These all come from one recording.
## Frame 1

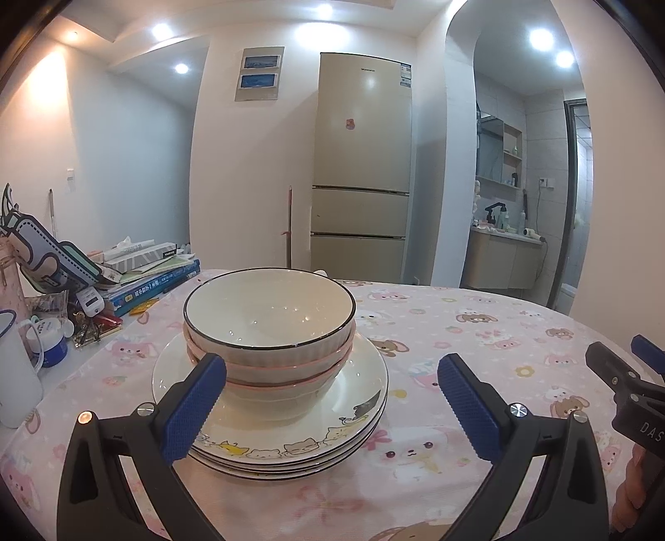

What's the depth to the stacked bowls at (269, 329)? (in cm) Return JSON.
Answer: {"answer_cm": 19}
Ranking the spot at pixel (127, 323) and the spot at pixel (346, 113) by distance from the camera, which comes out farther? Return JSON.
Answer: {"answer": "spot at pixel (346, 113)"}
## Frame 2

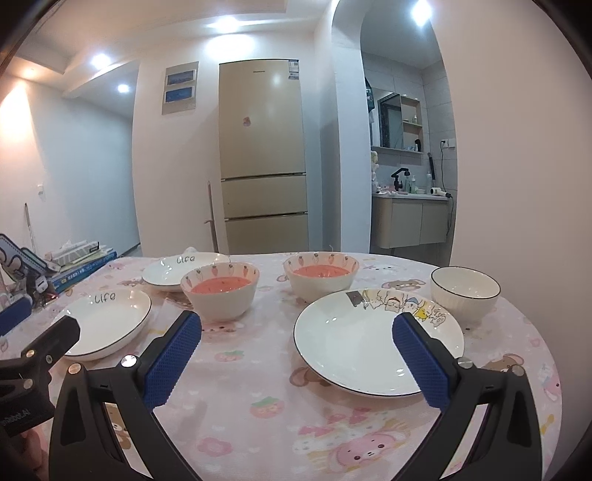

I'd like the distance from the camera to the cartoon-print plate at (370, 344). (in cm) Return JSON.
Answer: {"answer_cm": 25}
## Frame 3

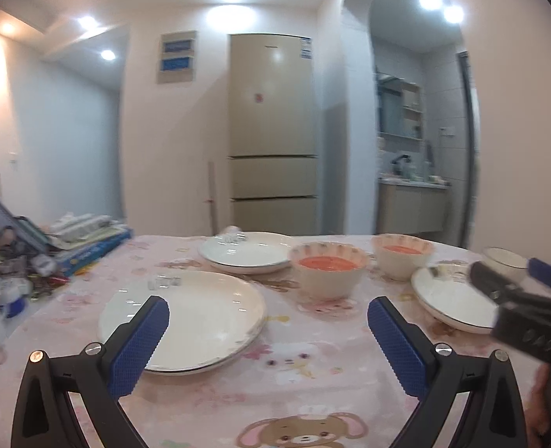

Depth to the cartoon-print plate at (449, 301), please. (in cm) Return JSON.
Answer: {"answer_cm": 29}
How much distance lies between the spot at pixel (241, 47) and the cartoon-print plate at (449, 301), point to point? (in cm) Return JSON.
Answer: {"answer_cm": 153}
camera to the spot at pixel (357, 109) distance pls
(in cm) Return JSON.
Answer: {"answer_cm": 142}
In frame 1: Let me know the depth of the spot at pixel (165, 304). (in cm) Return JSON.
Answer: {"answer_cm": 38}
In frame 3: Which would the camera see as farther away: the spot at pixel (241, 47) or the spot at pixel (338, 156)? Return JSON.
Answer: {"answer": "spot at pixel (338, 156)"}
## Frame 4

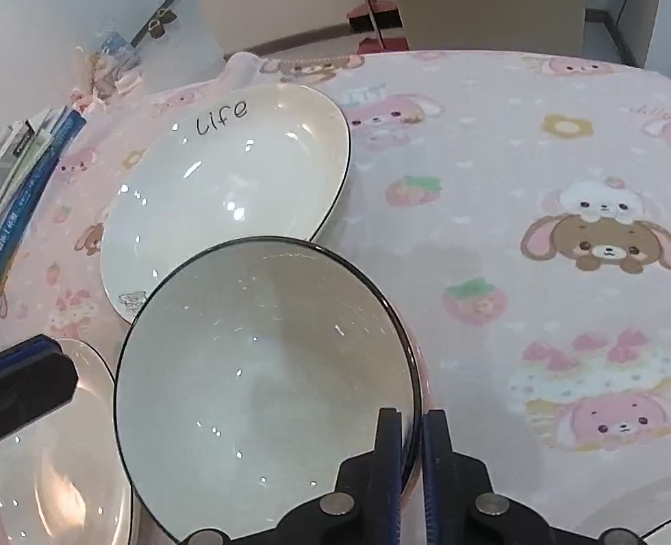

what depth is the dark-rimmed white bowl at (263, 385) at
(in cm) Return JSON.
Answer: {"answer_cm": 16}
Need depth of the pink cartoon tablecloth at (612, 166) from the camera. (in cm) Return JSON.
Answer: {"answer_cm": 21}
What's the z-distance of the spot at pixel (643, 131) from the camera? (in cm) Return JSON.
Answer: {"answer_cm": 22}
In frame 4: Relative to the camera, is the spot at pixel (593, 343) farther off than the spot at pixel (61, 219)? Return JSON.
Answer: {"answer": false}
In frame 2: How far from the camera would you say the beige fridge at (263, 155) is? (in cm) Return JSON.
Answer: {"answer_cm": 128}
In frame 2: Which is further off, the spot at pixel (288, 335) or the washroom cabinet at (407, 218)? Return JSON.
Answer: {"answer": "washroom cabinet at (407, 218)"}
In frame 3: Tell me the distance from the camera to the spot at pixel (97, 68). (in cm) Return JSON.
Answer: {"answer_cm": 202}
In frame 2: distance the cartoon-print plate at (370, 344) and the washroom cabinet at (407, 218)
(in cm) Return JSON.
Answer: {"answer_cm": 161}
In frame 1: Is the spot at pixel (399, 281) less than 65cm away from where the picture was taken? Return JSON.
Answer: {"answer": false}
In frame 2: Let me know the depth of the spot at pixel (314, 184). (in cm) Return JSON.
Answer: {"answer_cm": 187}
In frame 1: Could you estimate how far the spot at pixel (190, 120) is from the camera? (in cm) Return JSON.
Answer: {"answer_cm": 303}
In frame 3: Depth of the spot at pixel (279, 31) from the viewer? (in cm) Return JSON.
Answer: {"answer_cm": 157}
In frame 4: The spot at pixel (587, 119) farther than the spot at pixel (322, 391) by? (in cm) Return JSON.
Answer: {"answer_cm": 9}
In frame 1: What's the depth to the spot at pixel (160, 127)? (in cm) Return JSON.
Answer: {"answer_cm": 236}
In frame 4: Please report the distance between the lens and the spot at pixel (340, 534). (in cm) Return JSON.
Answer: {"answer_cm": 7}
